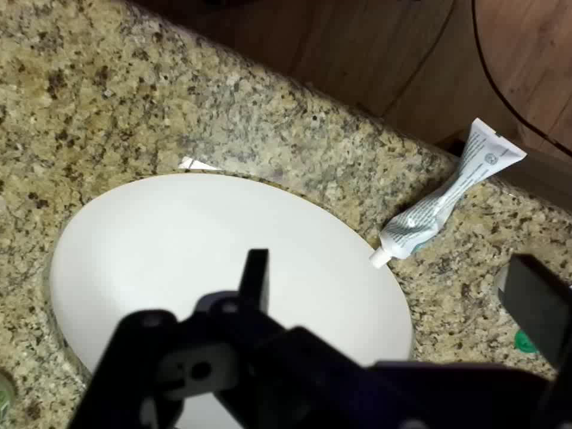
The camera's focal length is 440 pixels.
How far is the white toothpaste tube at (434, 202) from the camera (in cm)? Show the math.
True span ≈ 16.9 cm
Edge pixels: (373, 265), (501, 136)
Apparent span = √((501 - 373)² + (265 - 136)²) = 182 px
Depth = focal length × true span / apparent span = 440 × 16.9 / 182 = 40.9 cm
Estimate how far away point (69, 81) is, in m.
0.40
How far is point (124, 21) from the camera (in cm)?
38.0
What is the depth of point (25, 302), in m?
0.47
